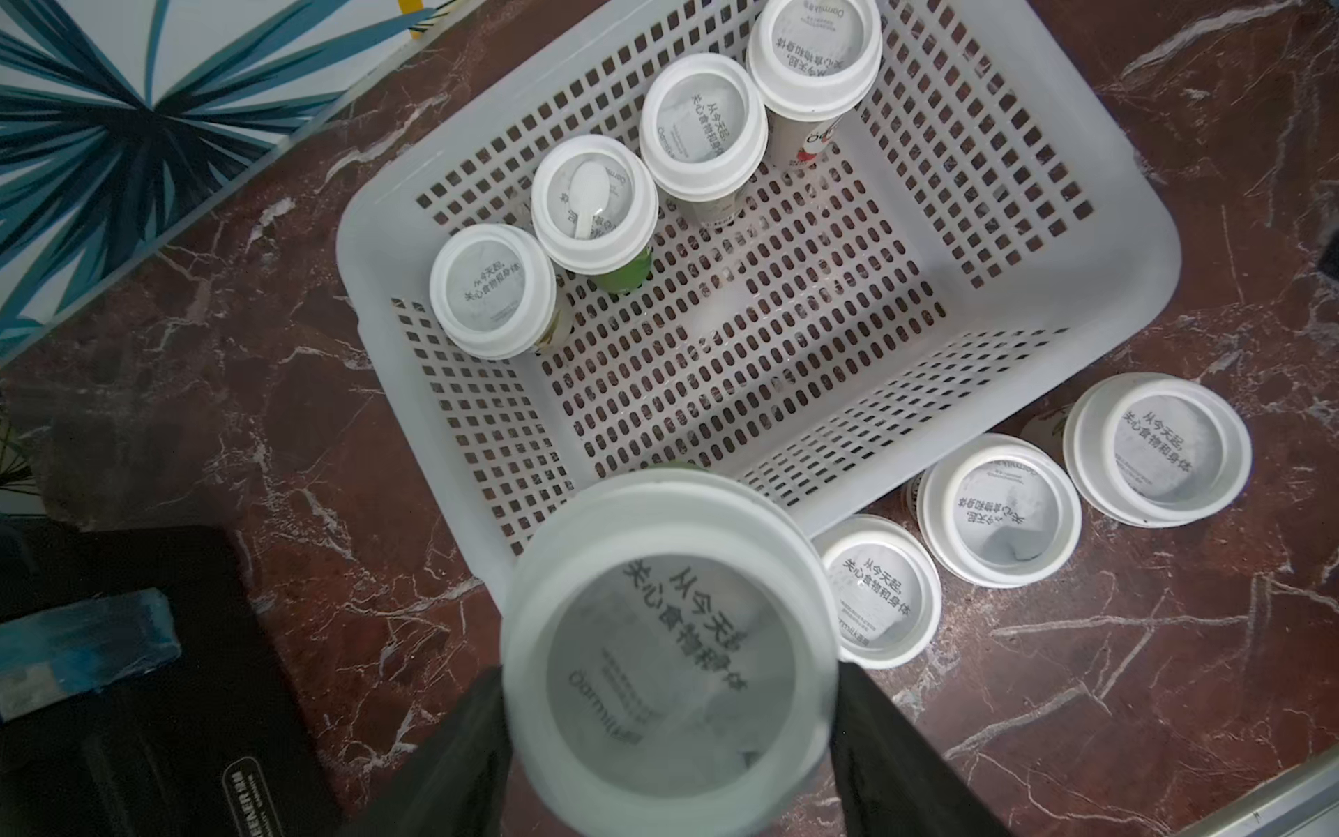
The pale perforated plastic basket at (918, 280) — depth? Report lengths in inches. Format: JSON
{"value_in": 12.2}

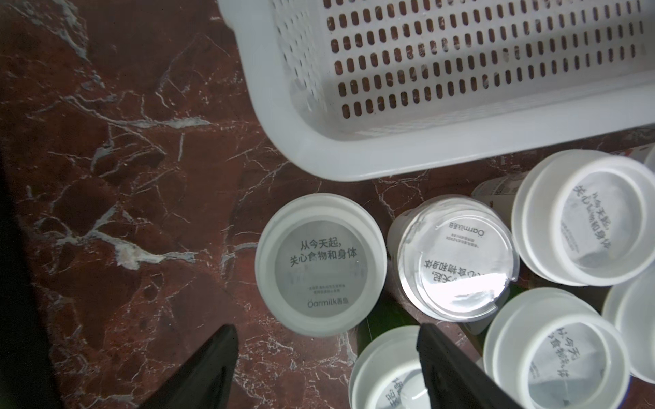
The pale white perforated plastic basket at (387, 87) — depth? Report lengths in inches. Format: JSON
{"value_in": 7.2}

